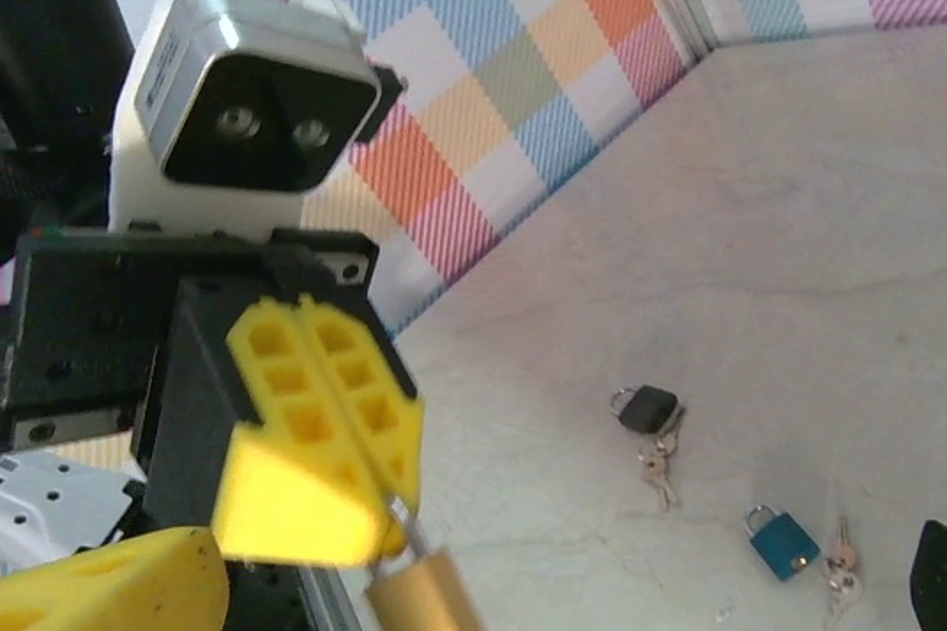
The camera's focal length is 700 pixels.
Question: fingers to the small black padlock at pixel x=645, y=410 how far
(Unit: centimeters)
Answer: 36.3 centimeters

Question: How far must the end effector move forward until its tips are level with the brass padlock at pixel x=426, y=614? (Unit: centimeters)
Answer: 3.1 centimeters

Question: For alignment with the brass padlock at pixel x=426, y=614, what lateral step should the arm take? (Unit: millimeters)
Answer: left 29 millimeters

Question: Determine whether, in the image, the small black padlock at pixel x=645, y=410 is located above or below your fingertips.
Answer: above

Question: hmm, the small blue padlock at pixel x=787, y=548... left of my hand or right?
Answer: right

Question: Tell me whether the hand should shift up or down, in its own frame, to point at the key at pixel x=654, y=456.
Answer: down

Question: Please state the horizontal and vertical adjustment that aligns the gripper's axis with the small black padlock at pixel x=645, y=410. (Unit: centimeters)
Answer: right 5.4 centimeters; down 19.0 centimeters

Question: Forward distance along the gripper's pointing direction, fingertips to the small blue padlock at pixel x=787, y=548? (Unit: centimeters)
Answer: 17.6 centimeters

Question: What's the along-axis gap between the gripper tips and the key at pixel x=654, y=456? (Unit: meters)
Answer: 0.274 meters

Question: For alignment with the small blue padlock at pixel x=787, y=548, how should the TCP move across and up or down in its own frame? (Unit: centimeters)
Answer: right 10.7 centimeters; down 18.0 centimeters

